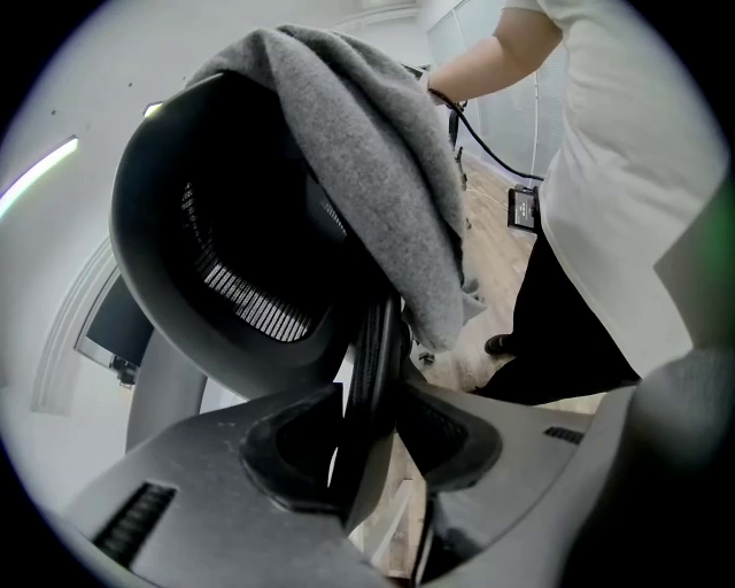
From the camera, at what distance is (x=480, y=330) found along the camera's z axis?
42.04 inches

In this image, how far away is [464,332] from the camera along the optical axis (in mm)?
1081

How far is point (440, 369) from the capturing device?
982mm
